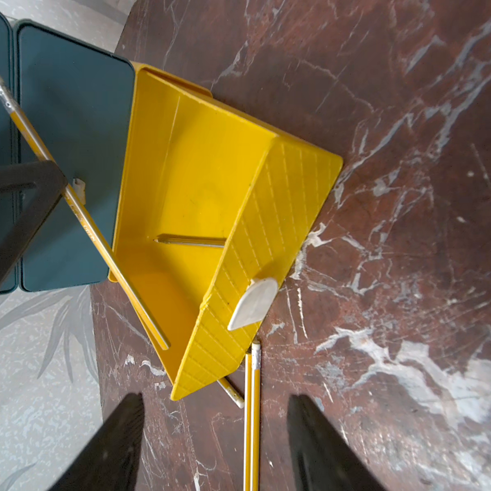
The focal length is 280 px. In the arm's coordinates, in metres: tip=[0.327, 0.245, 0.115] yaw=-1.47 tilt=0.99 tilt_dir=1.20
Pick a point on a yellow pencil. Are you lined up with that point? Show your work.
Yellow pencil: pixel (17, 114)
Where the gripper would land if lowered vertically: (367, 332)
Error right in the image ~ -0.125 m
Error up in the image ~ 0.114 m
Image right, in the arm's axes = (cos(yaw), sin(yaw)) = (cos(-1.47), sin(-1.47)) = (0.101, -0.995)
Image up, in the arm's axes = (-sin(yaw), cos(yaw)) = (0.995, 0.101)
Move = error right * image right + error up * image up = -0.125 * (0.101, -0.995) + 0.114 * (0.995, 0.101) = (0.101, 0.136) m
Target = tip + move = (0.327, 0.245) + (0.101, 0.136) = (0.428, 0.381) m
Distance to move = sqrt(0.101**2 + 0.136**2) = 0.169 m
Lined up (within 0.02 m)? 0.169 >= 0.02, so no
